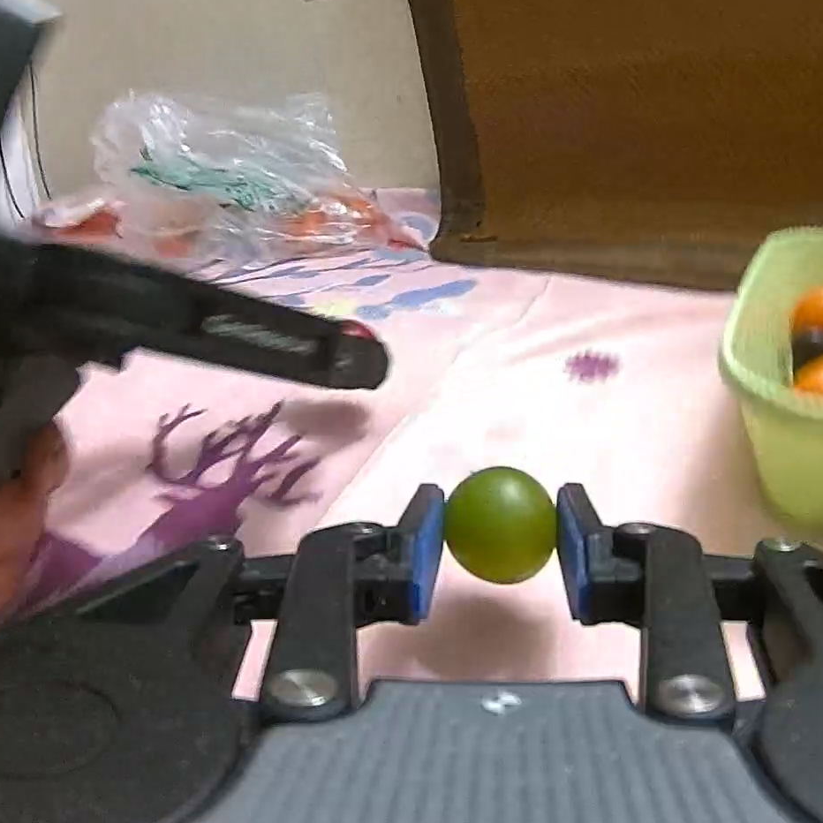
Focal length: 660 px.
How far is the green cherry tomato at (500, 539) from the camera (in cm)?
14.4
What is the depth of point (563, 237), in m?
0.458
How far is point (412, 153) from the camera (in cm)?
53.6
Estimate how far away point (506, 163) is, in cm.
49.0
